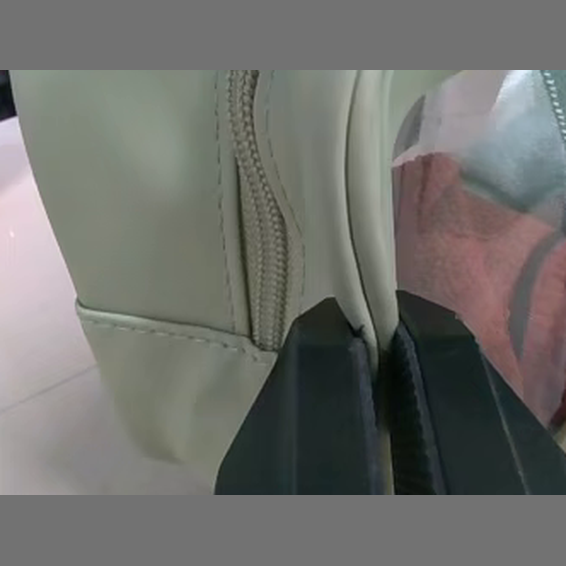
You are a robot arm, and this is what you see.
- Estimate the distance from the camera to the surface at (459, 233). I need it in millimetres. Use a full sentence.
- The surface at (459, 233) lies at roughly 180 mm from the camera.
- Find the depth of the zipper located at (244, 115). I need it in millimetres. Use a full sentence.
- Measured from the camera, the zipper located at (244, 115) is 105 mm away.
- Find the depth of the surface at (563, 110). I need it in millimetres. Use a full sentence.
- The photo places the surface at (563, 110) at a depth of 86 mm.
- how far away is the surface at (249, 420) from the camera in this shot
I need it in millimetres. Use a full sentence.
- From where the picture was taken, the surface at (249, 420) is about 70 mm away.
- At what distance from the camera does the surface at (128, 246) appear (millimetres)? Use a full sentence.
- Seen from the camera, the surface at (128, 246) lies at a depth of 131 mm.
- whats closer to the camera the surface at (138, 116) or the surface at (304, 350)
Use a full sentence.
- Comparing how far the surface at (138, 116) and the surface at (304, 350) are from the camera, the nearer is the surface at (304, 350).
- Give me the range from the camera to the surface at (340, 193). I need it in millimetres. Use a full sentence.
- Measured from the camera, the surface at (340, 193) is 83 mm away.
